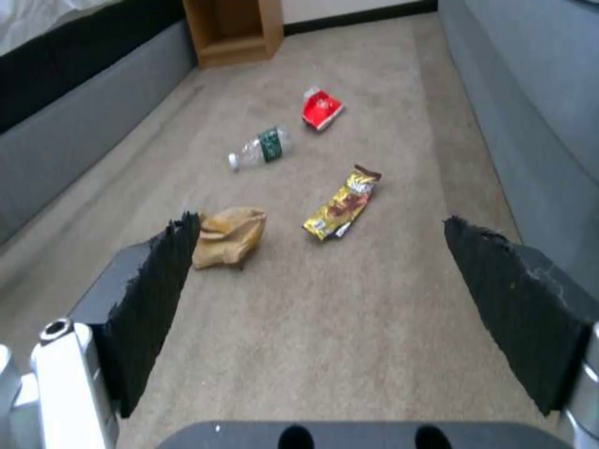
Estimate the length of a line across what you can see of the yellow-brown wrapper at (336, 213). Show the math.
Actual span ≈ 19.8 cm
Opposite edges: (316, 237), (373, 171)
Span in the image = √((373 - 316)² + (237 - 171)²) = 87 px
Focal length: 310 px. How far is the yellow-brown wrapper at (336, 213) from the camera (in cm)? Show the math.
Depth = focal length × actual span / span in the image = 310 × 19.8 / 87 = 70.6 cm
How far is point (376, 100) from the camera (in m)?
1.01
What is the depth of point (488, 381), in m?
0.41
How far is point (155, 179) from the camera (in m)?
0.94
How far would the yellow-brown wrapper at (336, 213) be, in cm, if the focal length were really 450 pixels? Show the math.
Depth = focal length × actual span / span in the image = 450 × 19.8 / 87 = 102.4 cm
